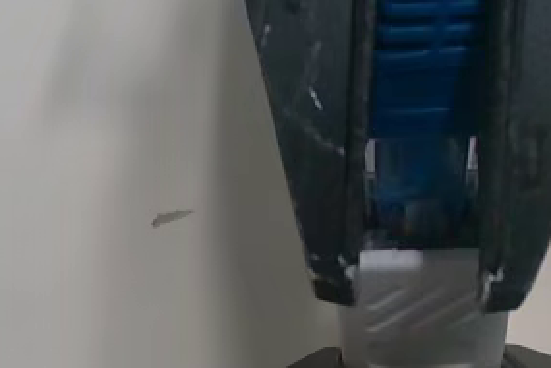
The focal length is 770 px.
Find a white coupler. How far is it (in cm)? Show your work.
Pixel: (418, 341)
Edges: (343, 335), (505, 335)
Size in the image = 505 - 343 = 162 px
Real size ≈ 1.8 cm
Depth = focal length × real size / size in the image = 770 × 1.8 / 162 = 8.6 cm
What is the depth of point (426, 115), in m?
0.073
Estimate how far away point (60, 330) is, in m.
0.119
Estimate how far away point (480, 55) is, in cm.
6.9
